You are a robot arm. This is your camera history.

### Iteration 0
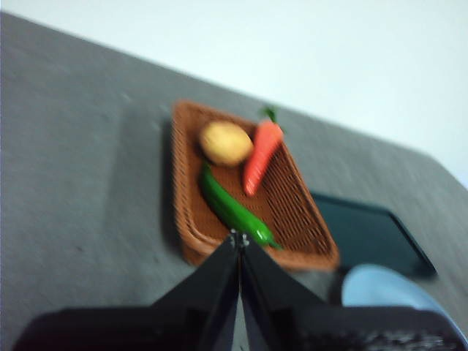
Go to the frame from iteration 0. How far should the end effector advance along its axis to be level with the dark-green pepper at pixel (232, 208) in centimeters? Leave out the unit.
25.4

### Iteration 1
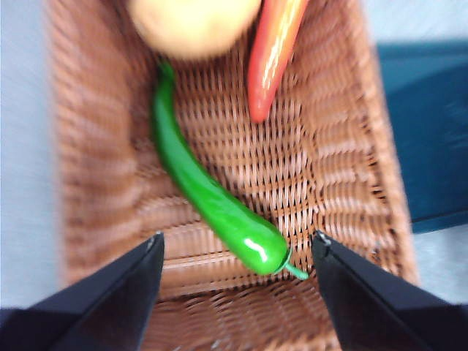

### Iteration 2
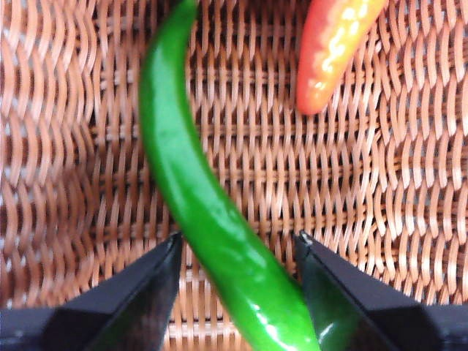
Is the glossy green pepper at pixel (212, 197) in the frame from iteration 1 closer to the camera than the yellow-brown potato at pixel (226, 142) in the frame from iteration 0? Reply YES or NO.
YES
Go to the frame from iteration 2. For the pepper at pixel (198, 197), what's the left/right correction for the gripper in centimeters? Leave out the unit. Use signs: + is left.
1.5
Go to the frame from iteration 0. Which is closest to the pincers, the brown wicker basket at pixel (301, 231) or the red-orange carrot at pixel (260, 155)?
brown wicker basket
